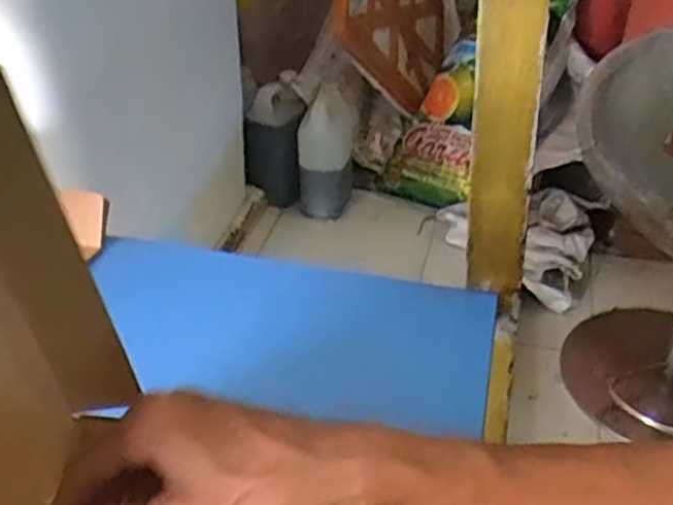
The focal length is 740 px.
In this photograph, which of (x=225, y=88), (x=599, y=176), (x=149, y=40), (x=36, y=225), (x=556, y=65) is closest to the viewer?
(x=36, y=225)

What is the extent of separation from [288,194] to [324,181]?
0.099 metres

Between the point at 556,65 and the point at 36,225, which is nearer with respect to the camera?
the point at 36,225

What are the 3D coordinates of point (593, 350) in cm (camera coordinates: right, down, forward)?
(60.0, 23.0, 174.2)

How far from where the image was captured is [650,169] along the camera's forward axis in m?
1.301

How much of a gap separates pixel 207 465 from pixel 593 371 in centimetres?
155.4

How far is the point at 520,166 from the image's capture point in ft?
1.909

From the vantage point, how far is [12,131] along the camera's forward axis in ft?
1.122

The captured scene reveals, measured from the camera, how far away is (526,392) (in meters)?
1.594

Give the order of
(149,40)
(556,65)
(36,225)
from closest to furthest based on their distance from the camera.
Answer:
1. (36,225)
2. (149,40)
3. (556,65)

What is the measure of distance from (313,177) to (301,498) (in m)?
1.579

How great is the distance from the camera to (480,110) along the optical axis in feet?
1.850

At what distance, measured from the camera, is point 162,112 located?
1617 mm

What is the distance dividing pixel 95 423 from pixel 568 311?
1.483m

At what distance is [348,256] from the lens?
1942 mm

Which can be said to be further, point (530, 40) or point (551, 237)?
point (551, 237)

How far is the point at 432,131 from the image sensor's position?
1.839 m

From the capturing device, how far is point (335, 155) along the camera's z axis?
1980 mm

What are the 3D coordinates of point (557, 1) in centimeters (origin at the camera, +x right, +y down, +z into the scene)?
(50.0, -56.9, 168.7)

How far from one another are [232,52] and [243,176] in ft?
1.131

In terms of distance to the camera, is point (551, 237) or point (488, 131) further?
point (551, 237)

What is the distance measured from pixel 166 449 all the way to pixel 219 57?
1.362 meters

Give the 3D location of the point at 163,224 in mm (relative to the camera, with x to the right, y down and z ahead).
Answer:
(-430, -70, 1815)
